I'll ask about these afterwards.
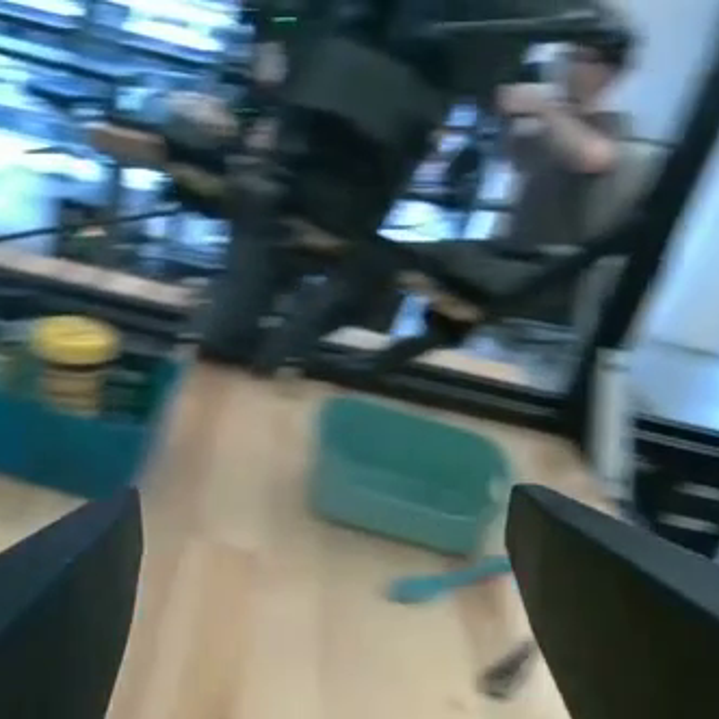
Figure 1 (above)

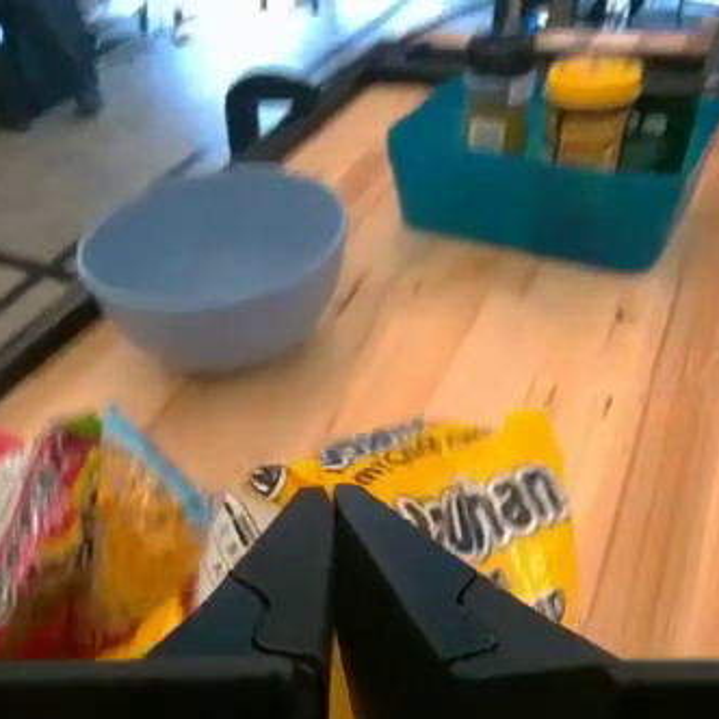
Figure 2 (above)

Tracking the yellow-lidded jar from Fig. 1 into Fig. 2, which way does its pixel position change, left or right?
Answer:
right
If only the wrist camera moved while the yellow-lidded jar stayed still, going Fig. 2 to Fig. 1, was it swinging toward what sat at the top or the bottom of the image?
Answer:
the top
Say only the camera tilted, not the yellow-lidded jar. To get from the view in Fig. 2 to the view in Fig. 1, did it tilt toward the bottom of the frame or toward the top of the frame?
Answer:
toward the top of the frame
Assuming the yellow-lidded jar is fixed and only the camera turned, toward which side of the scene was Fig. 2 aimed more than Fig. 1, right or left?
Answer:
left
